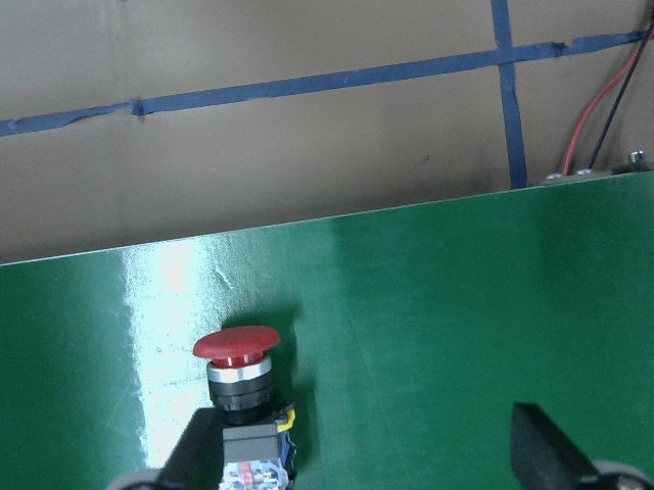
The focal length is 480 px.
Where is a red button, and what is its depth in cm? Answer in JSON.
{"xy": [239, 346], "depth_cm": 22.1}
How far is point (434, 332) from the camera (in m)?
0.232
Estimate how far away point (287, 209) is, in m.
0.305
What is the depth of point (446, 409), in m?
0.231
